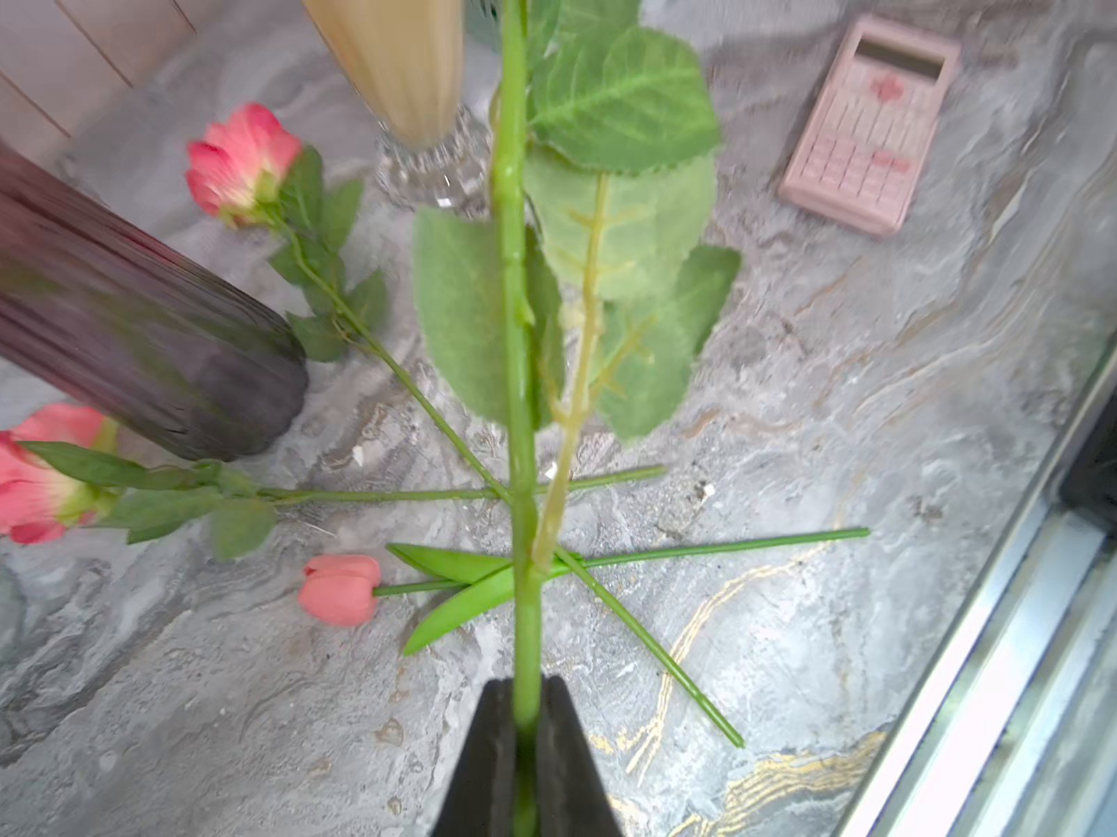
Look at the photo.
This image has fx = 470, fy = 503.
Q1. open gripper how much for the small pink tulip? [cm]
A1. 4.0 centimetres

